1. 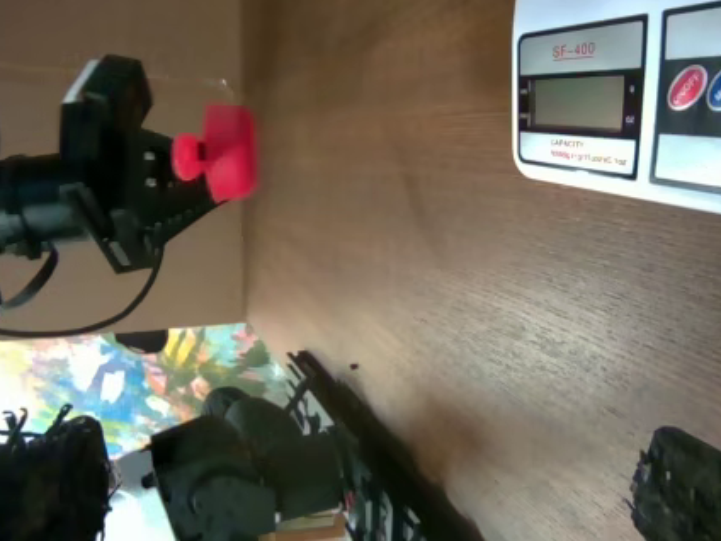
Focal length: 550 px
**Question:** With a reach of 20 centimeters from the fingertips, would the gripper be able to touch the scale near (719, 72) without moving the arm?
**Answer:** Yes.

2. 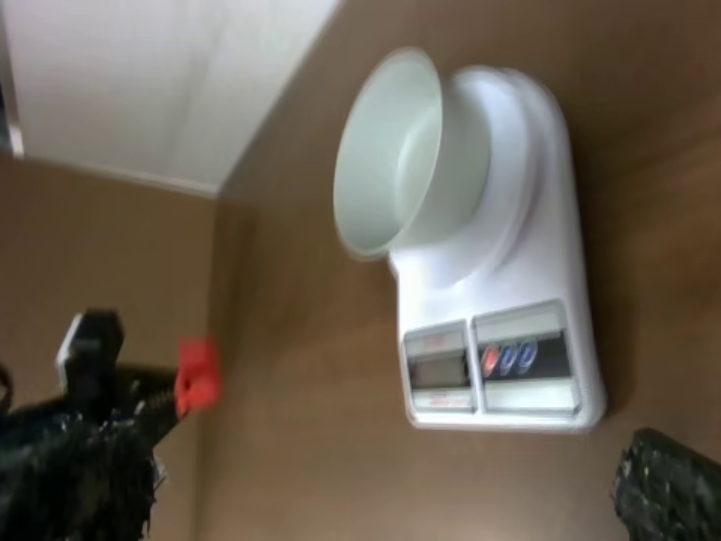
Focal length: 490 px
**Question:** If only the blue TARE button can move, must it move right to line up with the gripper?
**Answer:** No.

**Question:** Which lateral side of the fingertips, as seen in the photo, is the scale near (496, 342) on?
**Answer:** Right.

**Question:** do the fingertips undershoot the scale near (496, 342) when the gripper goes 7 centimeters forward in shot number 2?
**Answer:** Yes.

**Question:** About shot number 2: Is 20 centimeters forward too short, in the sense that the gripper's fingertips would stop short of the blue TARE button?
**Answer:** No.

